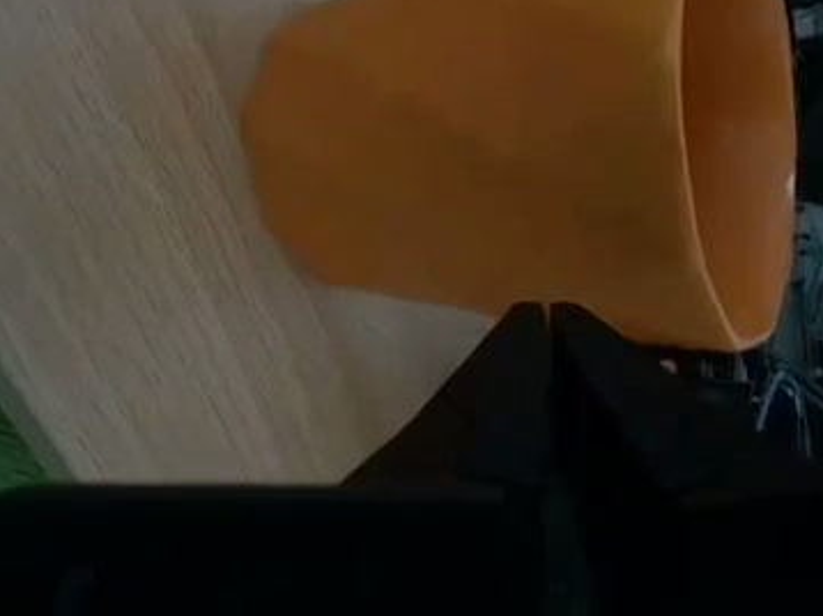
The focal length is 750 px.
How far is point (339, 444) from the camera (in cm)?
20.2
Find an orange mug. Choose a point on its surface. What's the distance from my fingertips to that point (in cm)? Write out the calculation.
Where the fingertips would meet: at (550, 339), depth ≈ 11.0 cm
Orange mug: at (522, 111), depth ≈ 12.6 cm
Ahead = object depth - fingertip depth = 12.6 - 11.0 = 1.6 cm
Right of the fingertips ≈ -0.3 cm
Down from the fingertips ≈ -3.6 cm
Straight-line distance = √(ahead² + right² + down²) = √(1.6² + (-0.3)² + (-3.6)²) = 4.0 cm
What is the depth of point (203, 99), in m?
0.17
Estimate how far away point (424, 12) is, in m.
0.14
